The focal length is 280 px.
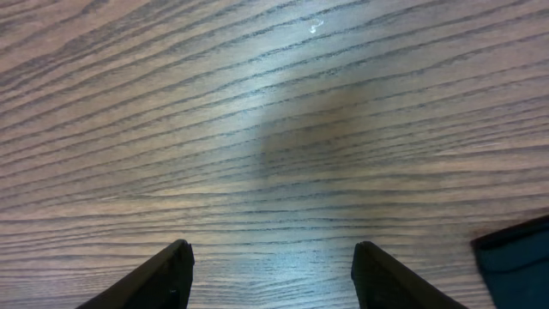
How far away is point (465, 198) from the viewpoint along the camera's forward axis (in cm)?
15.8

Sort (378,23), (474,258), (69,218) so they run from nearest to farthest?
(378,23) < (474,258) < (69,218)

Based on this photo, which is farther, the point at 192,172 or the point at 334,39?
the point at 192,172

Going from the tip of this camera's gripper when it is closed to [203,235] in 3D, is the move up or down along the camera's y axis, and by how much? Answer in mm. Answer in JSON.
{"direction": "down", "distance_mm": 20}

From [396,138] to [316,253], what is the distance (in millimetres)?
87

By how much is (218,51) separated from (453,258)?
18.6cm

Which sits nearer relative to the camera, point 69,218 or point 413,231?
point 413,231

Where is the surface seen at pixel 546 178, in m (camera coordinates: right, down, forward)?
(0.149, 0.014, 0.150)

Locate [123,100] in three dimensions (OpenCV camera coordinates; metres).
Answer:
(-0.091, -0.032, 0.170)

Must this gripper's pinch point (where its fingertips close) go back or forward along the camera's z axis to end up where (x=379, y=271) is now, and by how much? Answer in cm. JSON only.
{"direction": "back", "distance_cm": 2.1}

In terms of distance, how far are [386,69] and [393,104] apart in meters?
0.019

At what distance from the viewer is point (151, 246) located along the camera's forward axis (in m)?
0.193

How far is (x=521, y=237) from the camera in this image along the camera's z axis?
0.502 ft

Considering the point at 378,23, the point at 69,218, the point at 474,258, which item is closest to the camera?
the point at 378,23

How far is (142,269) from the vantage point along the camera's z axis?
0.070 metres

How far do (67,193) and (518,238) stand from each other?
28.3 cm

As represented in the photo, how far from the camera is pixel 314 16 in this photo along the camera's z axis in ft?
0.478

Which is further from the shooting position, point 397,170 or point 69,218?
point 69,218

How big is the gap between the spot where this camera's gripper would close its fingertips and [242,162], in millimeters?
83

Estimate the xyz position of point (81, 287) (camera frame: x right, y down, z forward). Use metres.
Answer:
(-0.146, 0.103, 0.210)

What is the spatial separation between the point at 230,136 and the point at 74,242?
145mm

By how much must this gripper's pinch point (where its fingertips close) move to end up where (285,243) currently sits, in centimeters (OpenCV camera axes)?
(0.9, 2.3, 8.4)

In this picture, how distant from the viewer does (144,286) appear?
0.063 m

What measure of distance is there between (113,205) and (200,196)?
0.208ft

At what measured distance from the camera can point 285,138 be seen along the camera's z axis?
163mm

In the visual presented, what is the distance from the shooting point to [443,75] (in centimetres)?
14.4

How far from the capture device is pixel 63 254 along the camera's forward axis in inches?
8.06
